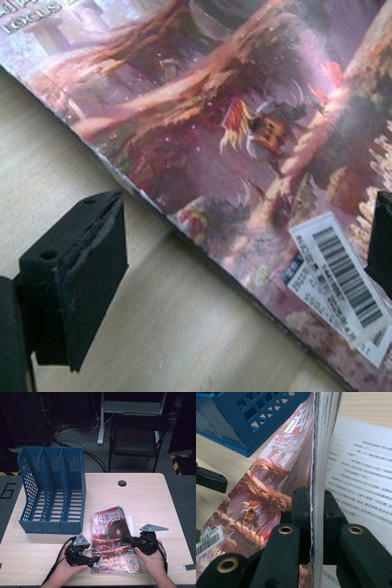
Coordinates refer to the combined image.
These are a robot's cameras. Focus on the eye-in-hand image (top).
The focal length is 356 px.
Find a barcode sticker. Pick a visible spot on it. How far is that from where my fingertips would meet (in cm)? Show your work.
Where the fingertips would meet: at (248, 219), depth ≈ 11.4 cm
Barcode sticker: at (342, 283), depth ≈ 11.7 cm
Ahead = object depth - fingertip depth = 11.7 - 11.4 = 0.3 cm
Right of the fingertips ≈ 3.1 cm
Down from the fingertips ≈ 2.1 cm
Distance = sqrt(ahead^2 + right^2 + down^2) = sqrt(0.3^2 + 3.1^2 + 2.1^2) = 3.8 cm
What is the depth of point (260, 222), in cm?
10.4
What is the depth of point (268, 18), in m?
0.160
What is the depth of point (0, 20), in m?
0.134
